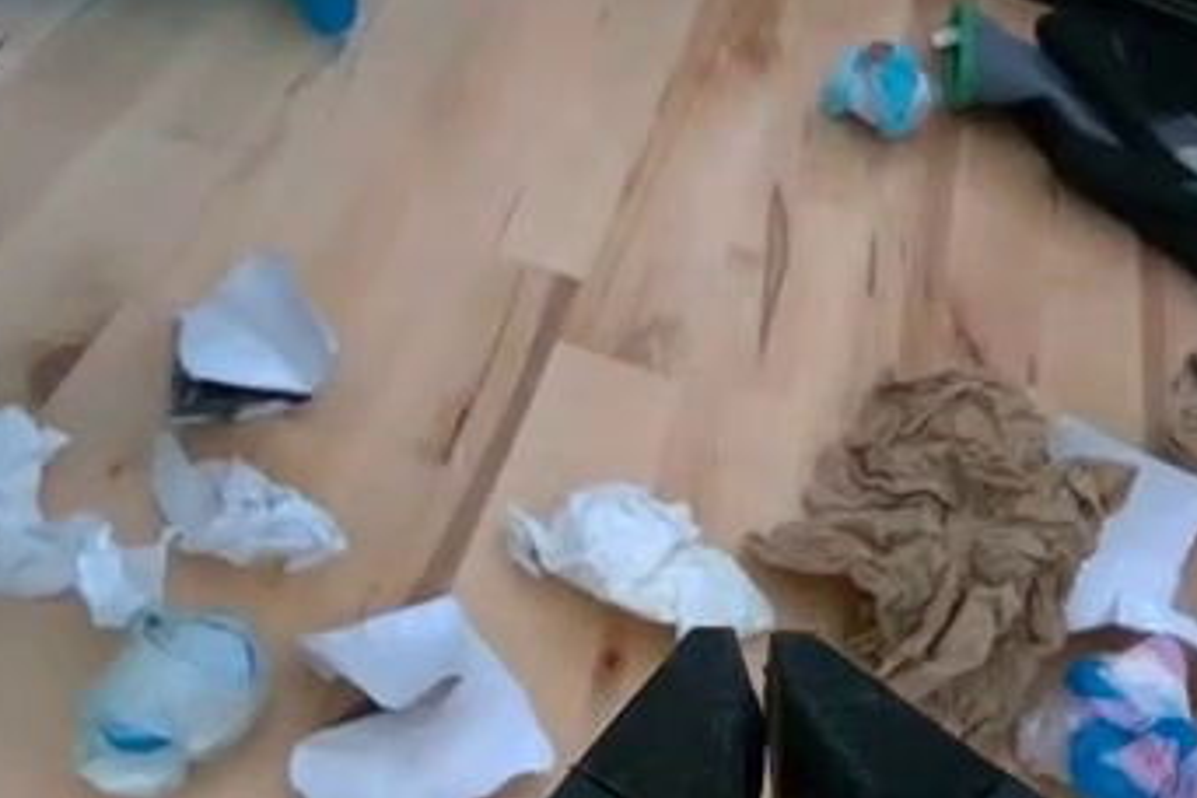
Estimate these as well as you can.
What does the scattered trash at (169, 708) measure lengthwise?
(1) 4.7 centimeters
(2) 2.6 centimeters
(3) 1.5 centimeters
(1)
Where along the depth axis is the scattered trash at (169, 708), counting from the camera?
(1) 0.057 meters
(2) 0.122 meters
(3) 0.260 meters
(3)
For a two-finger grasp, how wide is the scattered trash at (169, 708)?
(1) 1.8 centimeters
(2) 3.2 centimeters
(2)
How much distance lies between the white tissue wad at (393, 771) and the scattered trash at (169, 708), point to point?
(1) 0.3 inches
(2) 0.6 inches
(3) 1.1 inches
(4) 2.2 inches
(4)
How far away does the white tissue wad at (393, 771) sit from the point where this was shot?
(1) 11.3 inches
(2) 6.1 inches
(1)
